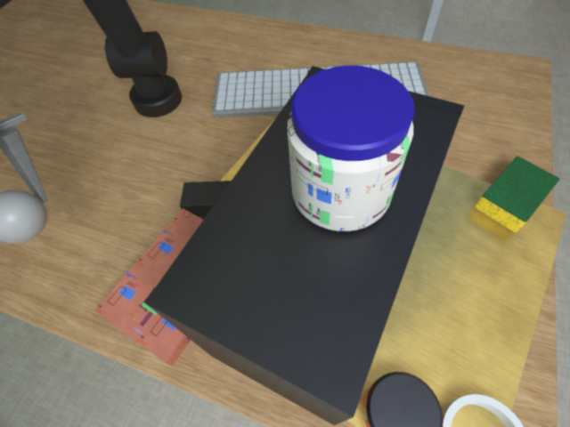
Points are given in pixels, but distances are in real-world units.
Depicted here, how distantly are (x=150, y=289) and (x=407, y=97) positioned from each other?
42.5 centimetres

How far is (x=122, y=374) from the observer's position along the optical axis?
3.739 ft

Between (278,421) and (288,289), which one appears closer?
(288,289)

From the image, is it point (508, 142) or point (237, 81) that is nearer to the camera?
point (508, 142)

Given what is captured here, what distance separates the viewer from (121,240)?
1.928 ft

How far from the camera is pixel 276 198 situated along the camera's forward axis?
1.081 feet

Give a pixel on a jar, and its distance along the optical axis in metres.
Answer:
[348,145], 0.220 metres

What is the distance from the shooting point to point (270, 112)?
0.714 meters

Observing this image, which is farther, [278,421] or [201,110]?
[201,110]

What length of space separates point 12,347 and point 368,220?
4.659 ft

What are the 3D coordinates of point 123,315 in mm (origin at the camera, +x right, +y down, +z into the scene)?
(-222, 140, 490)

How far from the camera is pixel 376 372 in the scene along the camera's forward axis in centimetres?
45.8

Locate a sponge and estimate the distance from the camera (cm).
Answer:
(517, 193), 54.3 cm

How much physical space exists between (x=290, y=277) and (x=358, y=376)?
8.7 cm

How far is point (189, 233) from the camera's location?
0.552 metres

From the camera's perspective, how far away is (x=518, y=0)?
2105 millimetres

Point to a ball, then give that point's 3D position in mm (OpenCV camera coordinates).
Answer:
(20, 216), at (-265, 3, 359)

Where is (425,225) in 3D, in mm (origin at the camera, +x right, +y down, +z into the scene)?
(222, 19, 565)

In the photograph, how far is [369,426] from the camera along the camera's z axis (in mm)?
408

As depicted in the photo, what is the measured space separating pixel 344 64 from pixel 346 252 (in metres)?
0.620
